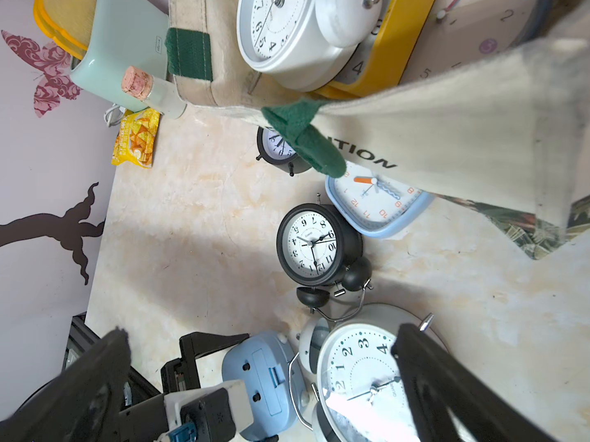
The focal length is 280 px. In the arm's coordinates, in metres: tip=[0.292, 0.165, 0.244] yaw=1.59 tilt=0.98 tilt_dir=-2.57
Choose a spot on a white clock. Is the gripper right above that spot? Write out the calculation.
White clock: at (283, 14)
Spot straight below the gripper: (410, 307)
Offset right in the image ≈ -0.028 m
Offset up in the image ≈ 0.211 m
Image right, in the arm's axes = (cos(yaw), sin(yaw)) = (cos(1.59), sin(1.59)) = (-0.019, 1.000)
Image up, in the arm's axes = (-sin(yaw), cos(yaw)) = (-1.000, -0.019)
Move = offset right * image right + offset up * image up = -0.028 * (-0.019, 1.000) + 0.211 * (-1.000, -0.019) = (-0.210, -0.032) m
New position = tip + move = (0.292, 0.165) + (-0.210, -0.032) = (0.082, 0.133) m
Length of the move = sqrt((-0.210)^2 + (-0.032)^2) = 0.212 m
Lined up (within 0.02 m)? 0.212 >= 0.02, so no
